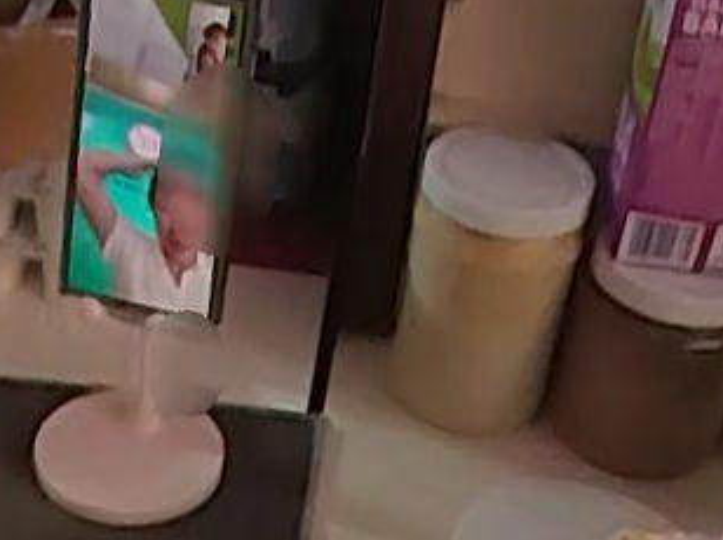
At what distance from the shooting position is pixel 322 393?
33.28 inches

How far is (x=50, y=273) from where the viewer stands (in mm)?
854

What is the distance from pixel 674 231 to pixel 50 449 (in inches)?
13.05

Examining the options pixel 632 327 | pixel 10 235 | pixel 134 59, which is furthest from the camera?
pixel 10 235

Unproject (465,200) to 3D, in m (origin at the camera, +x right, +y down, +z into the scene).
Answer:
(0.052, -0.035, 0.754)

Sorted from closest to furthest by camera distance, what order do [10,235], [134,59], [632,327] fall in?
[134,59], [632,327], [10,235]

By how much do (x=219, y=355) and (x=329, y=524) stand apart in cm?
13.5

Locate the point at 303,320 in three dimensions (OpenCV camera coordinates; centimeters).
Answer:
(-3.5, 3.1, 90.7)

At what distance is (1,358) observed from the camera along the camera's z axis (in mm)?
891

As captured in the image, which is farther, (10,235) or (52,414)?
(10,235)

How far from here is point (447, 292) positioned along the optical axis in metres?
0.792

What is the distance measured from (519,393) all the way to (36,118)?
0.304 metres

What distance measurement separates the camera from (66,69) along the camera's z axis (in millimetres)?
798

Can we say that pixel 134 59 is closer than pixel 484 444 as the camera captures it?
Yes

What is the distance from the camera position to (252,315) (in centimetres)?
90.2

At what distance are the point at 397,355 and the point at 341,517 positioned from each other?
0.397 feet

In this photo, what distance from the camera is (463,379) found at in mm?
832

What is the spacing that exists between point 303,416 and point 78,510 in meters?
0.135

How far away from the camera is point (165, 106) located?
67.0 cm

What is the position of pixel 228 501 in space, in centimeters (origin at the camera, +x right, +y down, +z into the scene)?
(-6.7, 11.6, 75.5)

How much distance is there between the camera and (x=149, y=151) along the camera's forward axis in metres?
0.682

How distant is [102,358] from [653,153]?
335 millimetres
